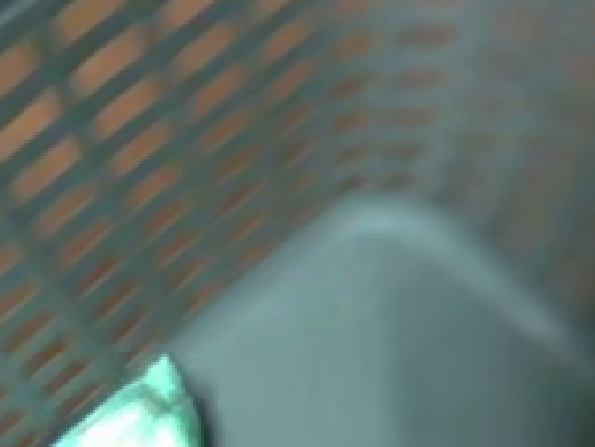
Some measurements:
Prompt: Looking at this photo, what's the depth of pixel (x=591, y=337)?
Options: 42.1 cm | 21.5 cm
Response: 42.1 cm

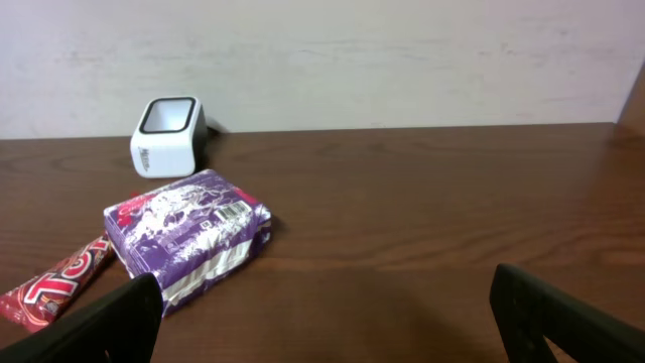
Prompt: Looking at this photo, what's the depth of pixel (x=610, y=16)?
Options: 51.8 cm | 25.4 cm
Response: 51.8 cm

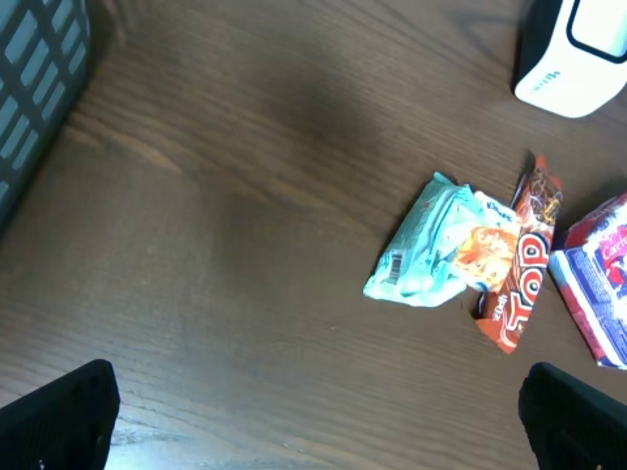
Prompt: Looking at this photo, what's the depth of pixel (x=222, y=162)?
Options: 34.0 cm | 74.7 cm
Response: 34.0 cm

